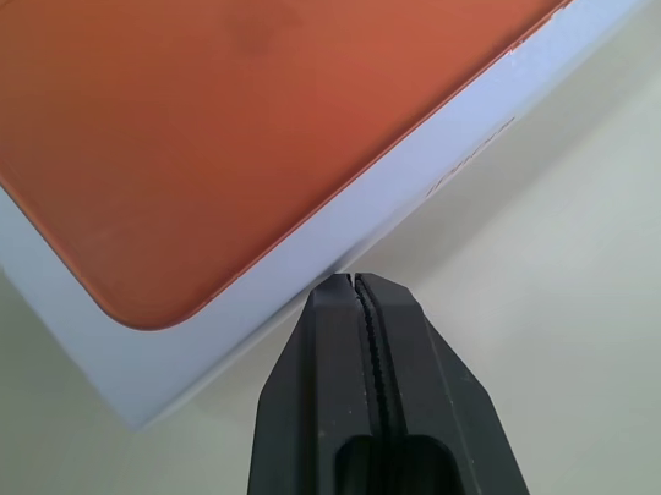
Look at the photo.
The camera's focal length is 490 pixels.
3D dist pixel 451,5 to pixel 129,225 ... 84 mm.
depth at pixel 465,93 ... 99 mm.
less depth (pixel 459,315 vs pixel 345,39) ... Pixel 345,39.
